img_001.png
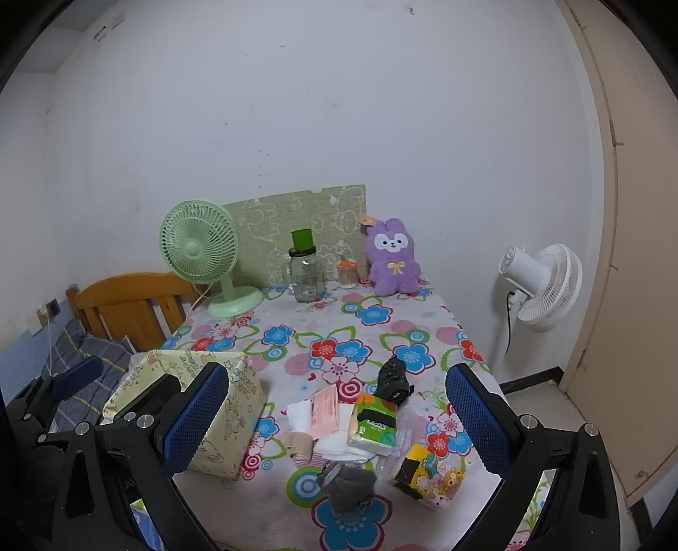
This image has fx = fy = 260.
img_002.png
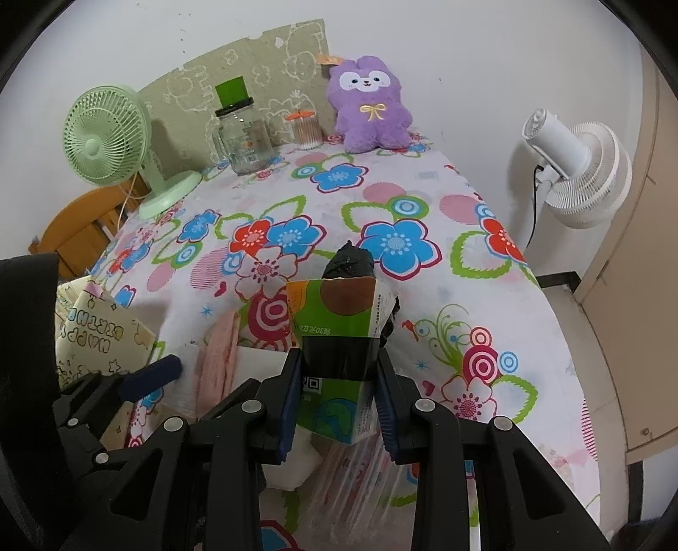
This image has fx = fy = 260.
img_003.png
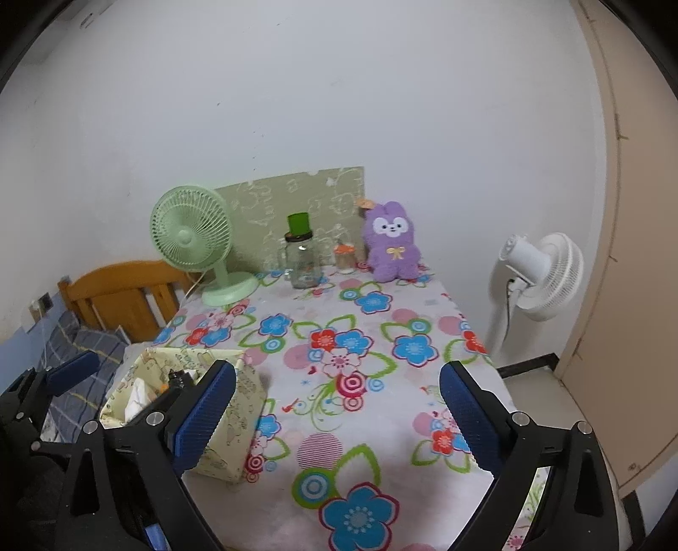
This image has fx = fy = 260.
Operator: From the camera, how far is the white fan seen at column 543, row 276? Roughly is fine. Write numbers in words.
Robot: Five hundred seventy-eight millimetres.
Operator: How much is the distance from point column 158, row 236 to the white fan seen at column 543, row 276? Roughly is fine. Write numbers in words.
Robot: One thousand fifteen millimetres.
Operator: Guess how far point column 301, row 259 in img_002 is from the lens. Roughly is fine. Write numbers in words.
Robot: Two hundred forty-five millimetres.
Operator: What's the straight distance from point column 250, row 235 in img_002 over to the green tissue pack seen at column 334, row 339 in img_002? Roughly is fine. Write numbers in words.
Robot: Two hundred twenty-six millimetres.
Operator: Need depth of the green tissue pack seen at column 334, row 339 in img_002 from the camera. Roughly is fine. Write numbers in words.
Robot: One hundred four millimetres.
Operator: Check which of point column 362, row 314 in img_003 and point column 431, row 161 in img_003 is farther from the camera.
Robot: Point column 431, row 161 in img_003.
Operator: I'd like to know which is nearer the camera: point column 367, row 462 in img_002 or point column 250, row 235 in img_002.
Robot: Point column 367, row 462 in img_002.
